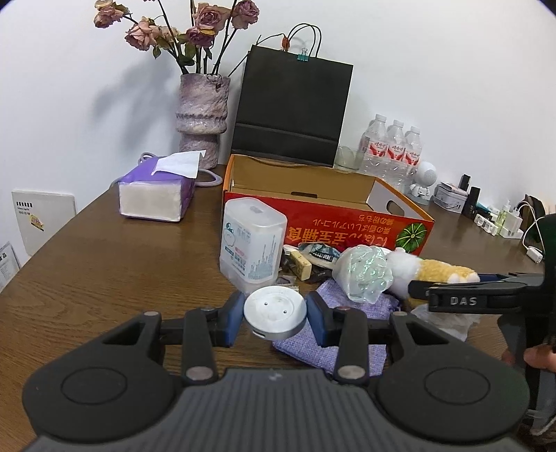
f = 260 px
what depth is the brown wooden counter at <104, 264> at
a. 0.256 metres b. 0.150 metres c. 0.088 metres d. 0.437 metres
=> a.
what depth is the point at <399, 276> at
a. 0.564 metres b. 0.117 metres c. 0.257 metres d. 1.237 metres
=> c.
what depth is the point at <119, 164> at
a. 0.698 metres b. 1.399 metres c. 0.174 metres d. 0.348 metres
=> a.
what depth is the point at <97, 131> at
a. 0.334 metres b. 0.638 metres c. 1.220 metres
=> b.
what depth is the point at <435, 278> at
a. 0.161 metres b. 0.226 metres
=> b.
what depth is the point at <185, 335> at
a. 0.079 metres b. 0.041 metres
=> a.
